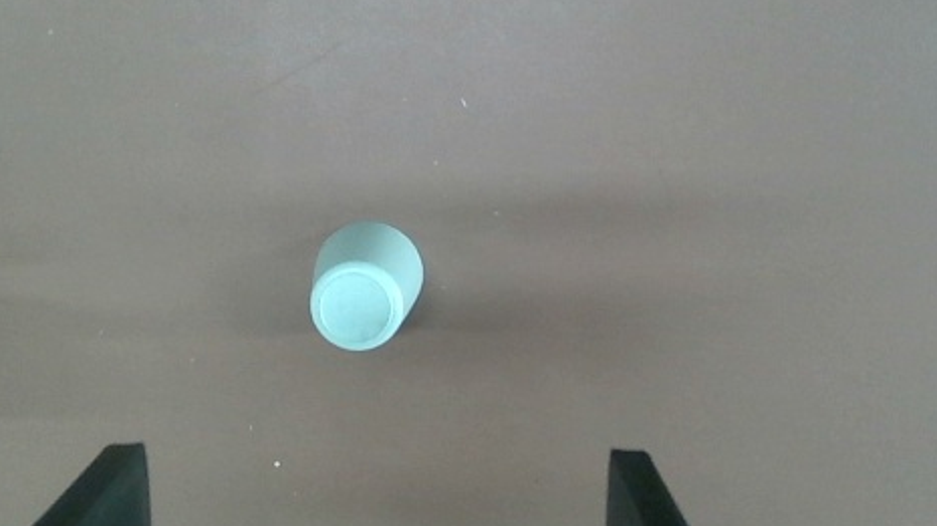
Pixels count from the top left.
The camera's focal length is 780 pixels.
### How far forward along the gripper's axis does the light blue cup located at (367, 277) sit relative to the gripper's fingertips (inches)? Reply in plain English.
The fingertips would draw even with the light blue cup located at (367, 277) after a forward move of 12 inches.

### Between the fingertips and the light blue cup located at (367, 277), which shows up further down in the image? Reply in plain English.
In the image, the fingertips appear further down.

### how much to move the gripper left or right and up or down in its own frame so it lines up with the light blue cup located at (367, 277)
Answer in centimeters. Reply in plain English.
The sideways and vertical offset from the gripper's axis to the light blue cup located at (367, 277) is 3 centimeters to the left and 3 centimeters down.

